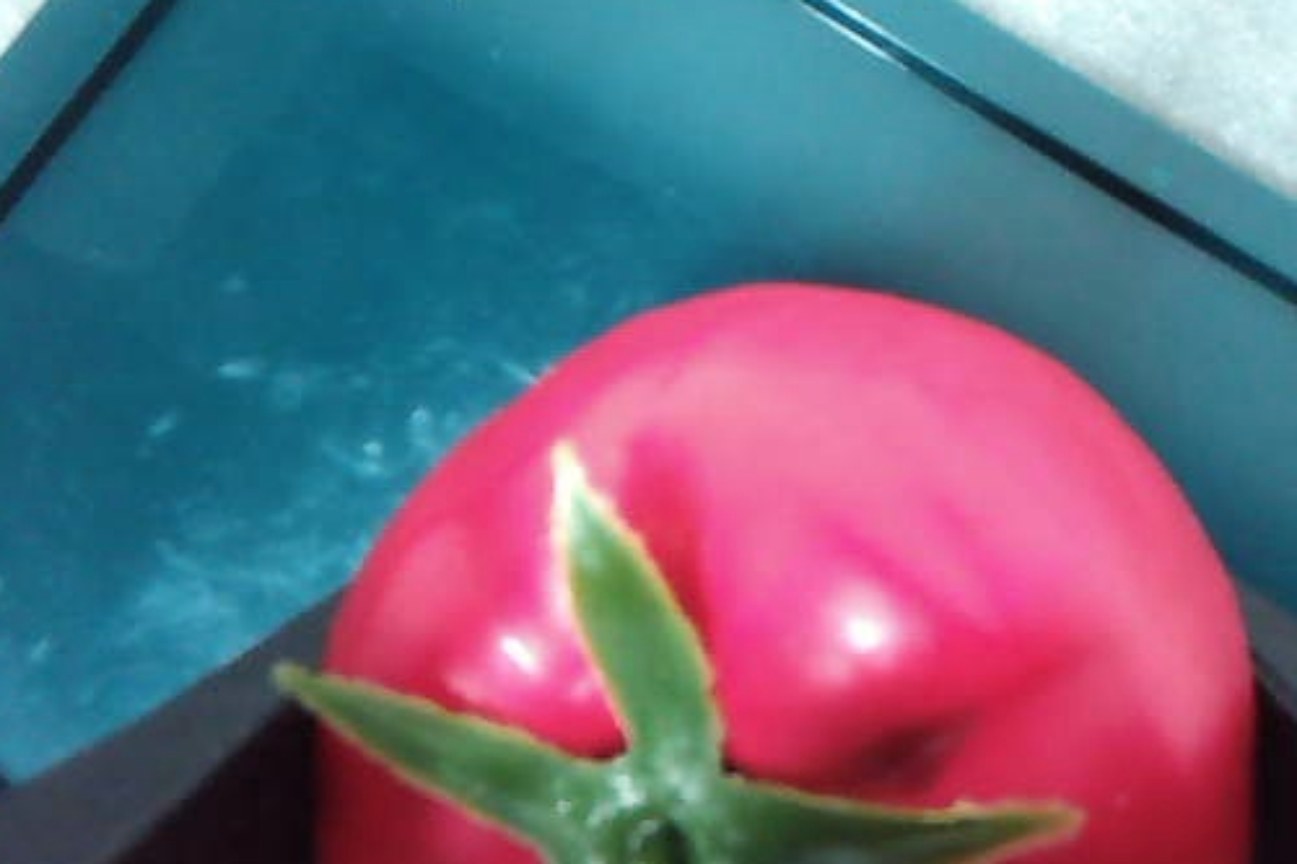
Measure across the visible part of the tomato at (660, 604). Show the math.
Physical span ≈ 7.0 cm
Opposite edges: (343, 604), (1236, 604)
Apparent span = 1236 − 343 = 893 px
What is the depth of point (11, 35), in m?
0.156
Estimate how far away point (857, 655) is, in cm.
7.7
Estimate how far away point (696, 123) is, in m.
0.152
